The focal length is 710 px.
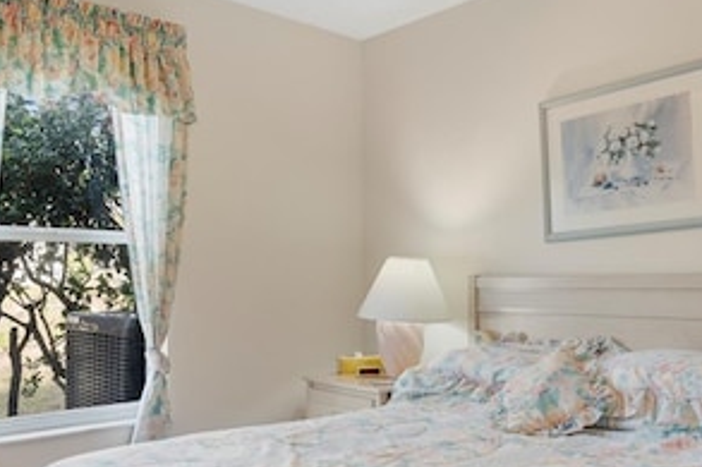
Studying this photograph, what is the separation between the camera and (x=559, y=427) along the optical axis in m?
2.27

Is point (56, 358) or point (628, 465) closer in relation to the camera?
point (628, 465)

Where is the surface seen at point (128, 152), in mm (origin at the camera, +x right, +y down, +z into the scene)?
(-1014, -363, 3412)

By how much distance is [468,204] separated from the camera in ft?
11.9

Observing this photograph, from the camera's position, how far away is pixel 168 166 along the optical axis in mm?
3452

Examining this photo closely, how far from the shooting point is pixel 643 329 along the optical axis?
9.07 feet

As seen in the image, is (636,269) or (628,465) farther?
(636,269)

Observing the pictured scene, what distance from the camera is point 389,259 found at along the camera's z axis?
3.81 m

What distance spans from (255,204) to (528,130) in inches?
57.6

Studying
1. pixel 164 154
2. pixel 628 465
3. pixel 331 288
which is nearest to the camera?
pixel 628 465

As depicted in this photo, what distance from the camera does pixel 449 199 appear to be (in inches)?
147

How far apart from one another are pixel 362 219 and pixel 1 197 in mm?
1930

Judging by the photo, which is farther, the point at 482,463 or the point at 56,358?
the point at 56,358

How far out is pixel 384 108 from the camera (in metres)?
4.18

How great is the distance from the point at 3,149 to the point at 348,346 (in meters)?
2.04

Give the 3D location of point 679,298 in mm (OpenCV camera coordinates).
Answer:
(1278, 253, 2658)

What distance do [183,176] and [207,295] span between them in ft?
1.99

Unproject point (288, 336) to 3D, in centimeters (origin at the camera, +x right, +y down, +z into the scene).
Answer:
(-33, 58, 391)

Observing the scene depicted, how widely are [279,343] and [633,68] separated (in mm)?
2230

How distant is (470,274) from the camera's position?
11.8 ft

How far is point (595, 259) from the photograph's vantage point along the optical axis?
3.02 meters

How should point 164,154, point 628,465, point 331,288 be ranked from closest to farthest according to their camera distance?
point 628,465 → point 164,154 → point 331,288

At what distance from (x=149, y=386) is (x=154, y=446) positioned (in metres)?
1.18
